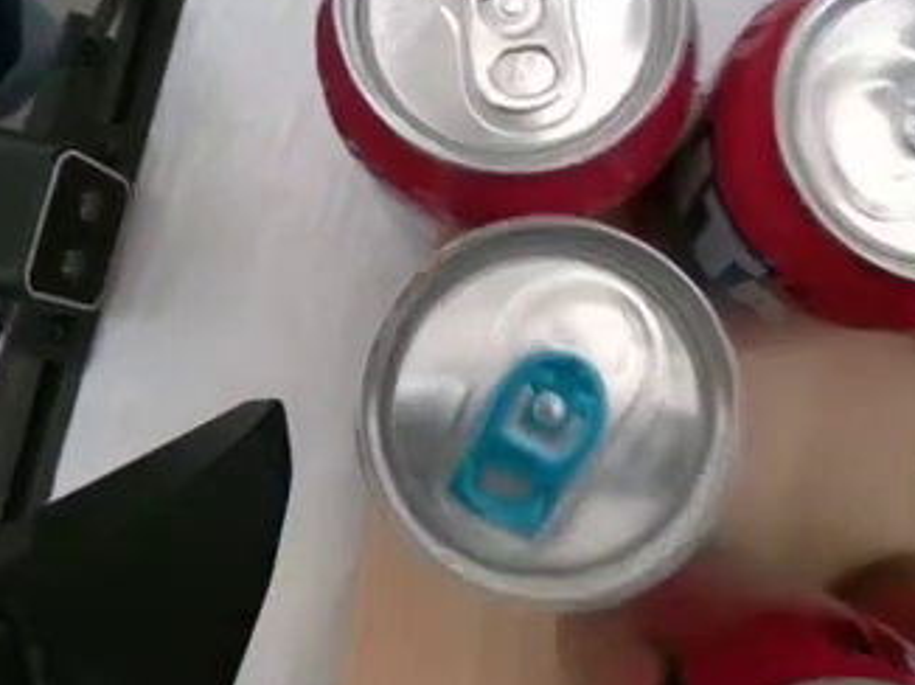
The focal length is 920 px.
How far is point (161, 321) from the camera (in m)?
0.299
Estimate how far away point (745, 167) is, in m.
0.149
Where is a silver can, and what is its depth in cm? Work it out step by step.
Pixel: (551, 422)
Endpoints: (493, 590), (613, 230)
Size in pixels = √((613 − 493)² + (590 − 230)²) = 379 px
Physical size ≈ 5.2 cm
Depth = focal length × physical size / size in pixels = 920 × 5.2 / 379 = 12.6 cm
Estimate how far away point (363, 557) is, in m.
0.252
